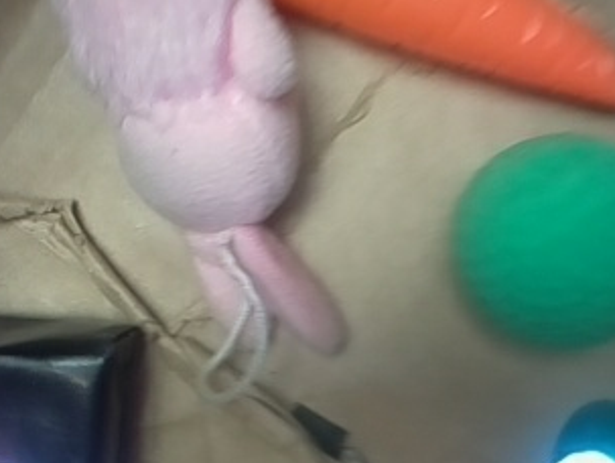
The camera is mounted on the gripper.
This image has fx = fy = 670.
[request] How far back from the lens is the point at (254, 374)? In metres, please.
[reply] approximately 0.148 metres
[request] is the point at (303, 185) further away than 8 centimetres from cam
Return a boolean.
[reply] true
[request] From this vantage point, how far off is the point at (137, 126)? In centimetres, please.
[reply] approximately 11.8 centimetres
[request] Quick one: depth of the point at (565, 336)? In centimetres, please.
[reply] approximately 12.3 centimetres
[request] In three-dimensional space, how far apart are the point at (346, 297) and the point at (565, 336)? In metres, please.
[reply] approximately 0.047 metres
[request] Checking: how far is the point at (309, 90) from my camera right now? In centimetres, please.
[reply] approximately 15.0 centimetres
